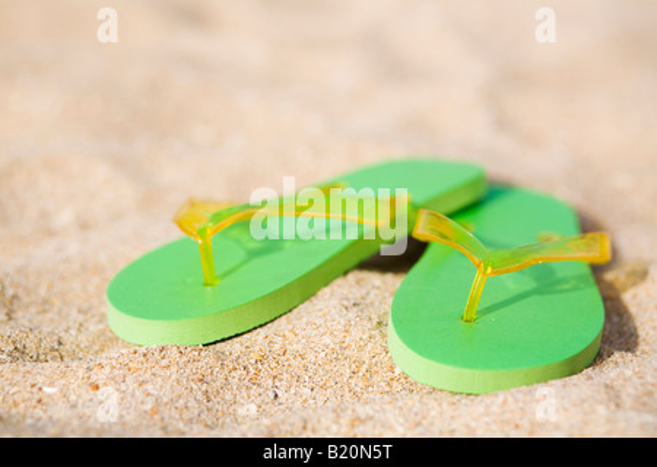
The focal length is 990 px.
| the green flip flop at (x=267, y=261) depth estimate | 19 inches. |
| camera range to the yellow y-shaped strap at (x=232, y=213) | 19 inches. |
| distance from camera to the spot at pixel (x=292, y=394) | 17 inches. |
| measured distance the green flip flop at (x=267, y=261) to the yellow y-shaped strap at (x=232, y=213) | 1 inch. |
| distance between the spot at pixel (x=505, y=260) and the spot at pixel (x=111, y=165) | 12 inches. |
